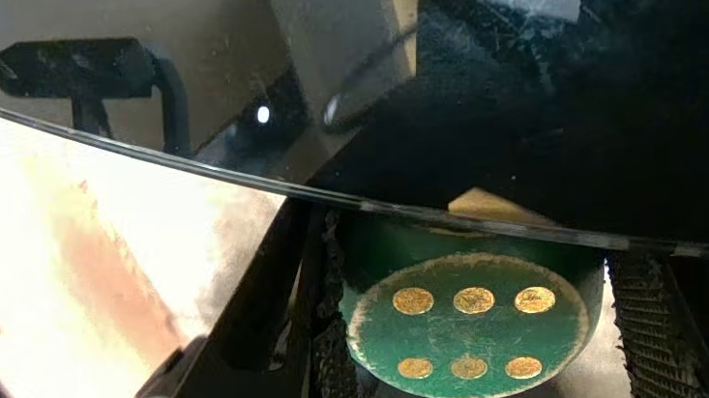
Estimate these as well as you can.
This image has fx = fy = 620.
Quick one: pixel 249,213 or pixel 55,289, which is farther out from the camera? pixel 55,289
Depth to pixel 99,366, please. approx. 103.9 cm
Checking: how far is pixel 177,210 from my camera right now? approx. 74.9 cm
